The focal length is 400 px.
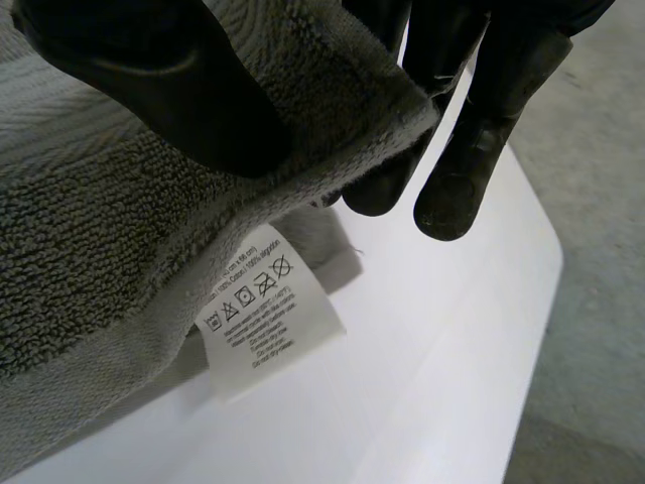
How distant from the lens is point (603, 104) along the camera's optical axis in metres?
0.525

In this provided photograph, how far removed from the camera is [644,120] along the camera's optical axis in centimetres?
50.8

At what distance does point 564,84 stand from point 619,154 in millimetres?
121

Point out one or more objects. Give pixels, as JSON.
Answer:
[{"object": "care label", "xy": [264, 308]}]

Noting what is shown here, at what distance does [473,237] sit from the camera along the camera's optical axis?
0.464 m

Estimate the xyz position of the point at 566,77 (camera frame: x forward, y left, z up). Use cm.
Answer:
(53.5, -33.7, 22.0)

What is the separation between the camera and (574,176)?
0.577 metres

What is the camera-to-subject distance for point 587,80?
0.524 m

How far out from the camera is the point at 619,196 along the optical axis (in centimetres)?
55.4

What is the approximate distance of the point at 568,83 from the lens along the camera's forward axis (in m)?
0.537

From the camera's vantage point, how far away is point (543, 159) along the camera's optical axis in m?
0.592

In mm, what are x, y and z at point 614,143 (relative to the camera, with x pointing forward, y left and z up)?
(535, -402, 129)

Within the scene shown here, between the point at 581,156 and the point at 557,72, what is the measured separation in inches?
4.85
